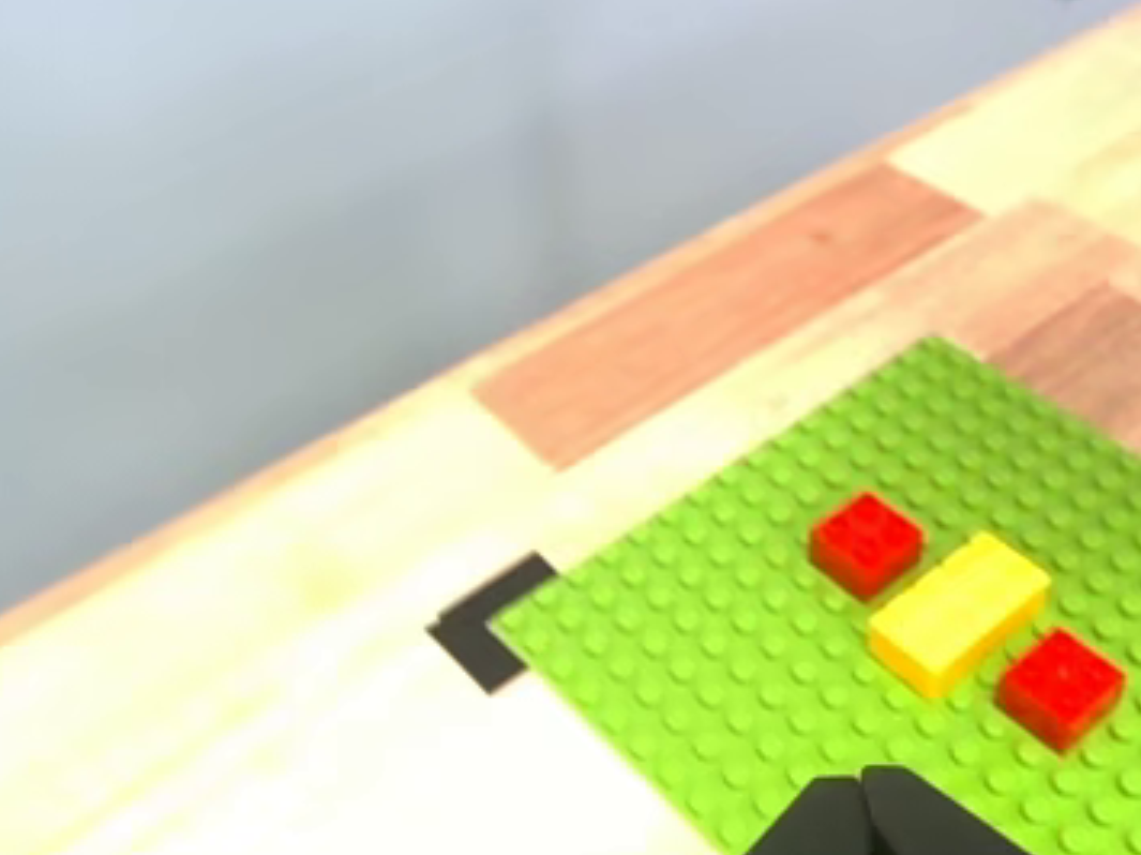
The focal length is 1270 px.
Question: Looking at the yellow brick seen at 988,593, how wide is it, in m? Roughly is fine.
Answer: Just about 0.04 metres.

